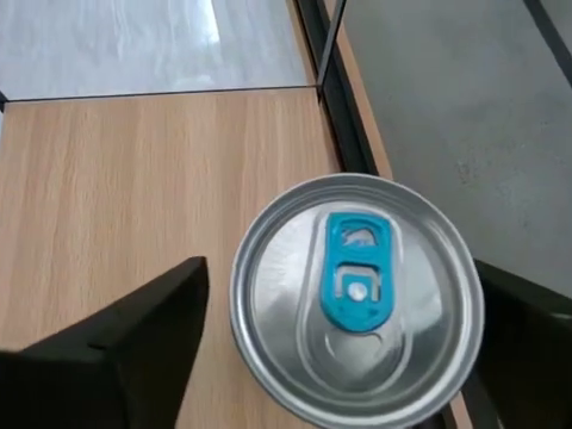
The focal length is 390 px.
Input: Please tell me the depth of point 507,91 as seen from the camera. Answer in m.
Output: 1.108 m
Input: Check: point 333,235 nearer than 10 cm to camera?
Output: yes
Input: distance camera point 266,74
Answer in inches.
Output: 12.5 in
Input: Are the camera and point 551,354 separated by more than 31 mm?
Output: yes
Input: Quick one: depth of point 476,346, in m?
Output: 0.071 m
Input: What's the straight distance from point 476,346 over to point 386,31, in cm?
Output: 119.4 cm
